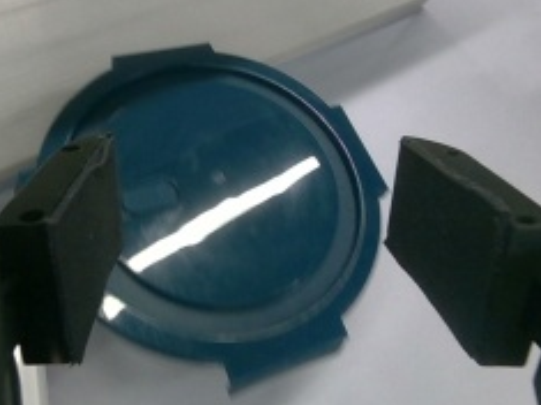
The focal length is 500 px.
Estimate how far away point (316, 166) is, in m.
0.225
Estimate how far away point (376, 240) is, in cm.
21.6
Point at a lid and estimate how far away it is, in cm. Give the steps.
Position in the image: (252, 182)
Edges: (52, 131), (362, 282)
Size in the image = √((362 − 52)² + (282 − 131)²) = 345 px
Real size ≈ 14.2 cm
Distance from the camera = focal length × real size ÷ size in the image = 500 × 14.2 ÷ 345 = 20.6 cm
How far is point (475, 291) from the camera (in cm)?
8.3
